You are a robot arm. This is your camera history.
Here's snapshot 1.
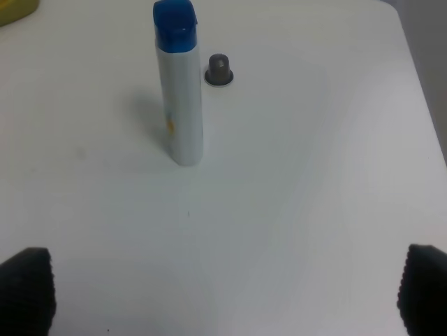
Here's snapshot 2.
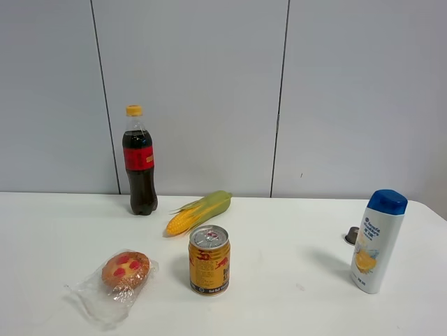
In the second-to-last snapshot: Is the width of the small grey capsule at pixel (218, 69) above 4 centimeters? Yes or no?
No
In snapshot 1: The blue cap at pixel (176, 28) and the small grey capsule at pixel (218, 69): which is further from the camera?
Comparing how far the blue cap at pixel (176, 28) and the small grey capsule at pixel (218, 69) are from the camera, the farther is the small grey capsule.
